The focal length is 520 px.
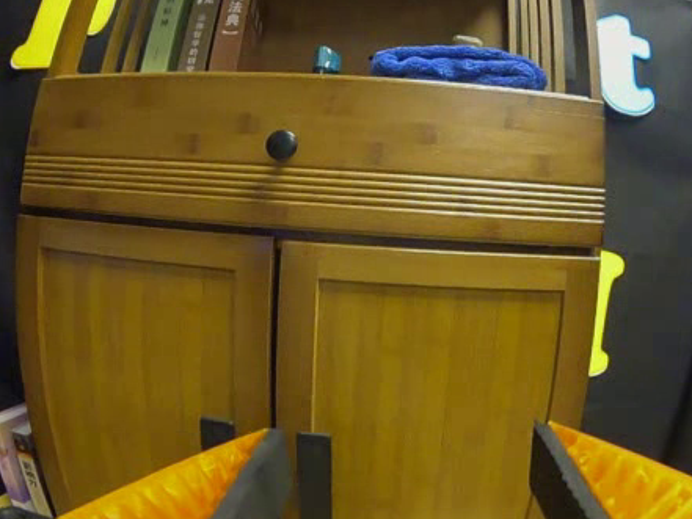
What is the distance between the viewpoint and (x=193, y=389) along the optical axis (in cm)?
42.5

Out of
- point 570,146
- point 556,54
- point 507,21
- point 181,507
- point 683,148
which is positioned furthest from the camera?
point 683,148

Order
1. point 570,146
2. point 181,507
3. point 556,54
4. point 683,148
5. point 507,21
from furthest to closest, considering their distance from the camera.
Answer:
point 683,148
point 507,21
point 556,54
point 570,146
point 181,507

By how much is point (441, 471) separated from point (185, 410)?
23.8 cm

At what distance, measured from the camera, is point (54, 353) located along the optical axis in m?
0.430

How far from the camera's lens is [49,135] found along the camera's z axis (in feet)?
1.367

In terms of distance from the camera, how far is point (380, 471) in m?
0.421

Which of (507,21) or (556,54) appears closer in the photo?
(556,54)

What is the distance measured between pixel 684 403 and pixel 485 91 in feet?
3.566

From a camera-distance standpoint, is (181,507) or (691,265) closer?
(181,507)

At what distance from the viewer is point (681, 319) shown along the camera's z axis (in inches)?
38.29

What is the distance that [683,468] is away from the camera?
93.8 cm

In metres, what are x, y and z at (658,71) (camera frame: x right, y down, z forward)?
(0.738, -0.496, 0.945)

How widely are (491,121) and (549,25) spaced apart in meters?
0.271

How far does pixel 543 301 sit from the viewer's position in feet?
1.312

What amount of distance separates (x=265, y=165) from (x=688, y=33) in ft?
3.987

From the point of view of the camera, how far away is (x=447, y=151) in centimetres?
39.9

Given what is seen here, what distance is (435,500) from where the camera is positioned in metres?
0.420

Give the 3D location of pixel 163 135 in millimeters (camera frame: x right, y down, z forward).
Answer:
(-164, -119, 412)

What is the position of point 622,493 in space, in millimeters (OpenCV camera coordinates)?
(63, 66, 95)

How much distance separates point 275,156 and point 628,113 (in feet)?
2.993

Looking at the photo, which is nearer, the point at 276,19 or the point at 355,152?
the point at 355,152

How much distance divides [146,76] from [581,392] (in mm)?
516
